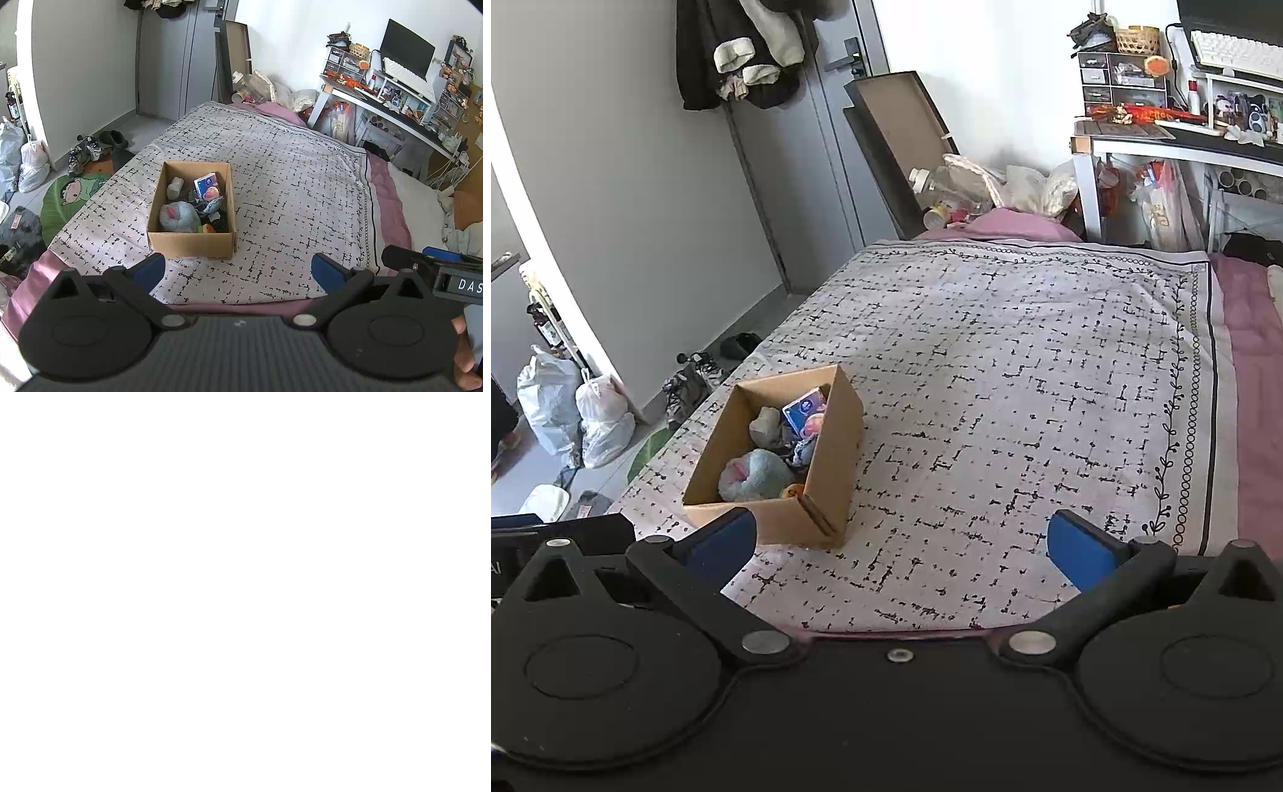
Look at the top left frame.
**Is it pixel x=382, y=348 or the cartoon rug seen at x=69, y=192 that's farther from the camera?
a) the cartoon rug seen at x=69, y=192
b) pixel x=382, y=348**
a

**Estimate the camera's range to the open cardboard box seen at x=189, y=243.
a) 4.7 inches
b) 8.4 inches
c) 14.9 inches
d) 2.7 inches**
c

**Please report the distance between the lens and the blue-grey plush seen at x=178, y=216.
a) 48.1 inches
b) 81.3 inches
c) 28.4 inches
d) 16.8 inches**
d

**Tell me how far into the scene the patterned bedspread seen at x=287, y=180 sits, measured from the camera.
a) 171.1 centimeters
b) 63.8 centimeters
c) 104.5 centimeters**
b

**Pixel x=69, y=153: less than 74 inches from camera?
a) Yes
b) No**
a

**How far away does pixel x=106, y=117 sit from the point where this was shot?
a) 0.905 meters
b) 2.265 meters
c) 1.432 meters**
c

